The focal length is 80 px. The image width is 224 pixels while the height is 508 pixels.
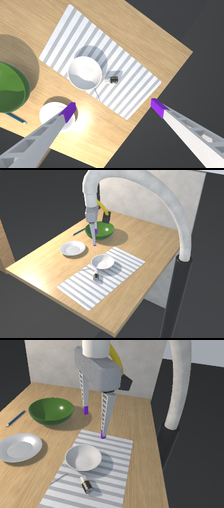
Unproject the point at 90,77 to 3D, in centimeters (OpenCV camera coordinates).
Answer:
(-8.4, -2.4, 32.8)

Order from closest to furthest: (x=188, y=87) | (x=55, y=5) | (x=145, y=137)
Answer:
1. (x=55, y=5)
2. (x=188, y=87)
3. (x=145, y=137)

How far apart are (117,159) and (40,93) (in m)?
1.721

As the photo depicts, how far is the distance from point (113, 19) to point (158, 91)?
32.5 centimetres

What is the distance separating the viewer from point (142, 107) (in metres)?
0.364

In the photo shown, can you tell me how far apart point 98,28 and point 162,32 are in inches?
9.07

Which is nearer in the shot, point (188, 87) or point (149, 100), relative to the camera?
point (149, 100)

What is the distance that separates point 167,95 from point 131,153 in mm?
1135

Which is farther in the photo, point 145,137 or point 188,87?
point 145,137

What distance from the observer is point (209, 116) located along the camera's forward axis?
4.165 ft

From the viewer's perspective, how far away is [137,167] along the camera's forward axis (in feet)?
4.897

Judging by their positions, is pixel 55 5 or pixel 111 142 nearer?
pixel 55 5

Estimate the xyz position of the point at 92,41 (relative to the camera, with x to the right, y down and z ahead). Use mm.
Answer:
(-71, -155, 303)

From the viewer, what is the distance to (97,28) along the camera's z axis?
29.4cm

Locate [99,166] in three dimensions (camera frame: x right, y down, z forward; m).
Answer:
(-0.065, 0.436, 0.438)

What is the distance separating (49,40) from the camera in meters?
0.301

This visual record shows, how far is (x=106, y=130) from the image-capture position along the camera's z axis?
15.29 inches

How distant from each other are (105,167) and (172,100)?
63.97 inches

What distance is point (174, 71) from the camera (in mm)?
330

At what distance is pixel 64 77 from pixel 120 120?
30.1 cm

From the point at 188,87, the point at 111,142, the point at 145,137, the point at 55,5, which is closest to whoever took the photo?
the point at 55,5

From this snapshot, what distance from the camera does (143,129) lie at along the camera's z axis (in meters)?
1.311

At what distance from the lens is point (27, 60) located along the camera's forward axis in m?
0.316
